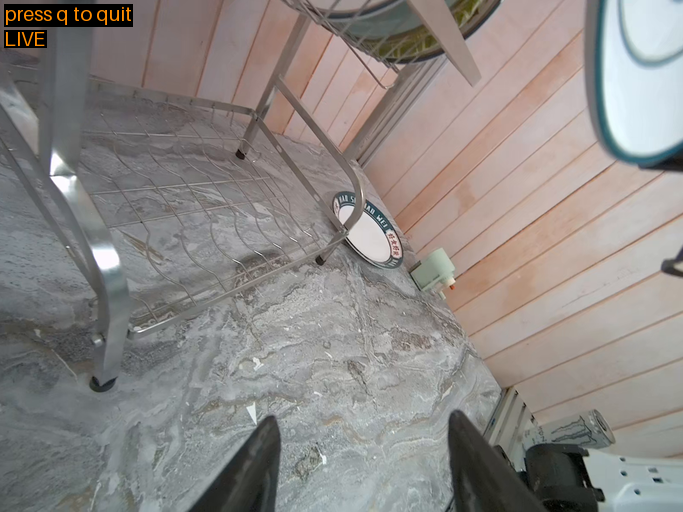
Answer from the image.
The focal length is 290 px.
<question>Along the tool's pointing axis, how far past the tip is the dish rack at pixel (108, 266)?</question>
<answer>about 0.083 m</answer>
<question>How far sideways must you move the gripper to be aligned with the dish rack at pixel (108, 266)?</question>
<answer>0.140 m to the left</answer>
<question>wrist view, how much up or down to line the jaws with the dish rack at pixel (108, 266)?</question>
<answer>0.015 m up</answer>
